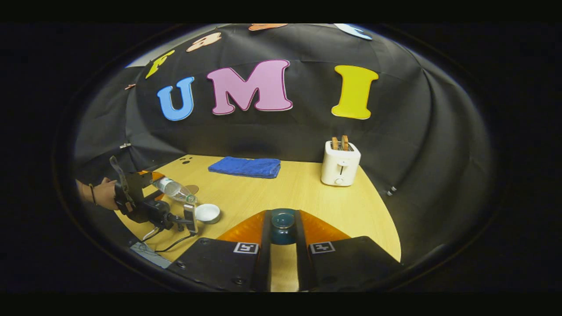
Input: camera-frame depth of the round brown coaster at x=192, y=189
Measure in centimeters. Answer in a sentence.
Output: It's 46.6cm away.
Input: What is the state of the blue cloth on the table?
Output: Folded and lying flat
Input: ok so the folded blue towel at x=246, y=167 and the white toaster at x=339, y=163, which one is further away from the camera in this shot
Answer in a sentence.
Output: The farther one is the folded blue towel.
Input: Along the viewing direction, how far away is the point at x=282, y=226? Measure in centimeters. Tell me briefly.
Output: 11.8cm from the camera.
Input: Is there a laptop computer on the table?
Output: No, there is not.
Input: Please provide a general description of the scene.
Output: A wide-angle view shows a light wooden table set before a black fabric backdrop decorated with large colourful letters. Several household items rest on the table, and a person's hand with a second gripping device is visible at the left. The jaws of the camera's own gripper appear at the bottom of the view.
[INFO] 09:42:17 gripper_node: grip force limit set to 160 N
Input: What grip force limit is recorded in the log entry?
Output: The recorded grip force limit is 160 N.
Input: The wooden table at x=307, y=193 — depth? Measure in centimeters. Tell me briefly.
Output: About 45.6cm from the camera.
